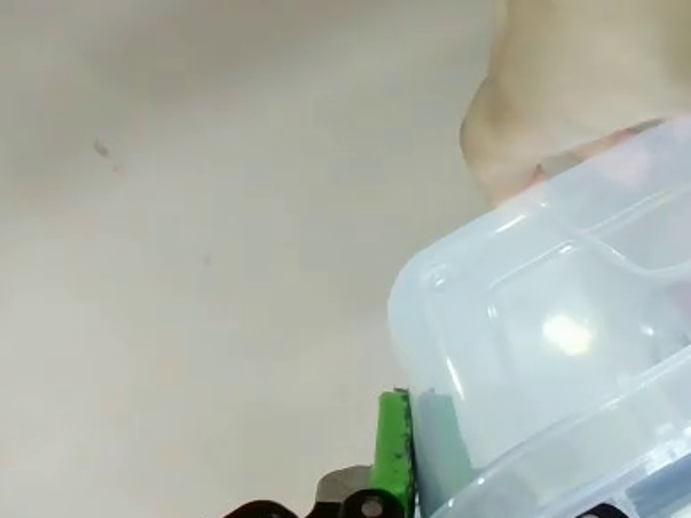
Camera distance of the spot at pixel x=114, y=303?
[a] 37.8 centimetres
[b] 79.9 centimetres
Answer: [a] 37.8 centimetres
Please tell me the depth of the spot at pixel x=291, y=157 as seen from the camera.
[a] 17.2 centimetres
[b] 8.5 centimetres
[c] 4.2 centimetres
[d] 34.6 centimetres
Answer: [d] 34.6 centimetres
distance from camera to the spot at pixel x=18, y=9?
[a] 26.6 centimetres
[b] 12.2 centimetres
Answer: [a] 26.6 centimetres
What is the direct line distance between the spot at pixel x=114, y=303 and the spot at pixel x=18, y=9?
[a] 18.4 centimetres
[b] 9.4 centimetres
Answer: [a] 18.4 centimetres
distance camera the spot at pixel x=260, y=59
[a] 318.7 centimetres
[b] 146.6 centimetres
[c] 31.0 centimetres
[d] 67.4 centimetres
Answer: [c] 31.0 centimetres
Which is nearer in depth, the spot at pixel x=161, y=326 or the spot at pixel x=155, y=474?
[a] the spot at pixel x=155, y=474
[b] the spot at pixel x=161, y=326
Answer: [b] the spot at pixel x=161, y=326
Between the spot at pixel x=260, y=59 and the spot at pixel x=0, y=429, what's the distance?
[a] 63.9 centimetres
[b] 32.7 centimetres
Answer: [b] 32.7 centimetres
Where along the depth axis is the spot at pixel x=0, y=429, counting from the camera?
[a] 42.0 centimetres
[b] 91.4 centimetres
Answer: [a] 42.0 centimetres
